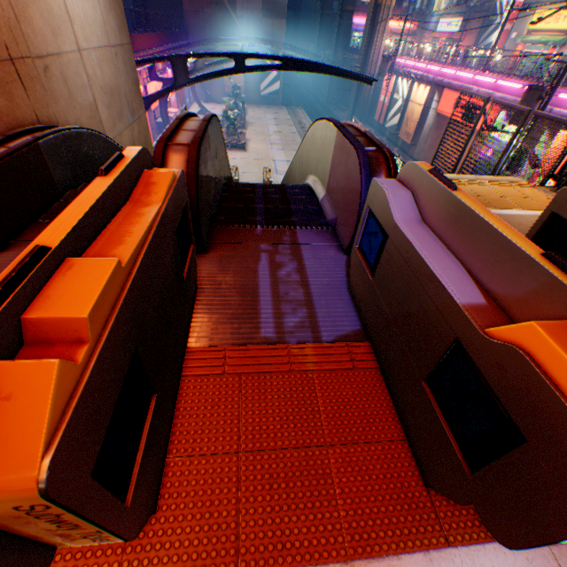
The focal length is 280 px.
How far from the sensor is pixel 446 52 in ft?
142

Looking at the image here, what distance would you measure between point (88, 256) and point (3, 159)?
2.83 m

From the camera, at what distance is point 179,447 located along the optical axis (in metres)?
1.64

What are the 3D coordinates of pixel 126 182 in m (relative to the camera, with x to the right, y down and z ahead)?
(-0.86, -0.56, 1.56)

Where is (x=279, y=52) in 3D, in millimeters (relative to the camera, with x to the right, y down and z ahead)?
(-266, -15416, 18938)

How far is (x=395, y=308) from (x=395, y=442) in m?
0.83

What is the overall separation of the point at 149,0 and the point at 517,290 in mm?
68870

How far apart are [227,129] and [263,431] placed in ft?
88.5

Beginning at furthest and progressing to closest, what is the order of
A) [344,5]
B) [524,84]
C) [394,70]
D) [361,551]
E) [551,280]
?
[344,5] → [394,70] → [524,84] → [361,551] → [551,280]

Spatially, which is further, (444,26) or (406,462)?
(444,26)

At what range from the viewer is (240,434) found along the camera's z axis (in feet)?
5.66

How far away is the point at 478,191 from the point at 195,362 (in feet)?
18.2

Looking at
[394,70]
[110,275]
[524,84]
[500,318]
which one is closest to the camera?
[110,275]

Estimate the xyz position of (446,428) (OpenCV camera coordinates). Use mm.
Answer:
(827, 732, 1434)

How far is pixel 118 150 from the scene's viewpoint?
5312 mm

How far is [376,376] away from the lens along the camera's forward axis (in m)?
2.10

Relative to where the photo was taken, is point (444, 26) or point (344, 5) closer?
point (344, 5)

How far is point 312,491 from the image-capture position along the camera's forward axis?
1.54 m

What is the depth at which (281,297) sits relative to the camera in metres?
2.64

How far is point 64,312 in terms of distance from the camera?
862mm

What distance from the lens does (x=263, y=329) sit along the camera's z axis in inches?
92.4

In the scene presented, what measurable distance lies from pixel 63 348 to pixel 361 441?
165 cm

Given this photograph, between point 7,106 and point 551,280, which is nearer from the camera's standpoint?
point 551,280
